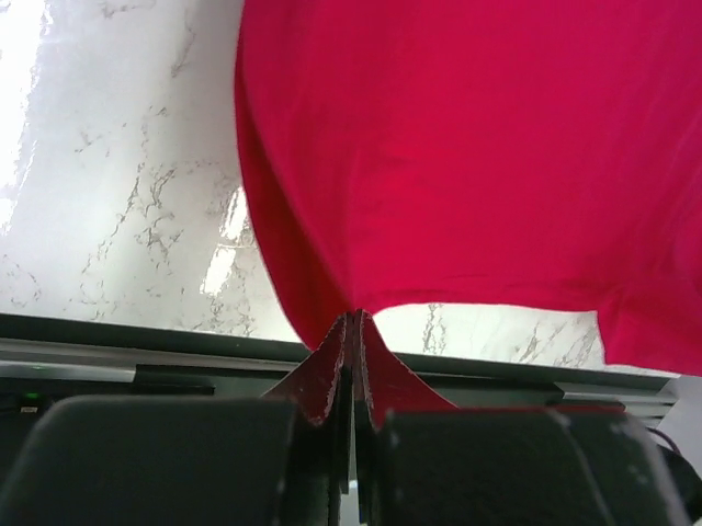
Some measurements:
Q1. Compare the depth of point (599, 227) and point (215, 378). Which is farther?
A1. point (599, 227)

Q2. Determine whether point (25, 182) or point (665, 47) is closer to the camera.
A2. point (25, 182)

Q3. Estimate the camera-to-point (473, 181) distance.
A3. 30.2 cm

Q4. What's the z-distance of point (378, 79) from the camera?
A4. 23.7 cm

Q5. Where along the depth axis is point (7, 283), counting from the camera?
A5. 20.4 cm

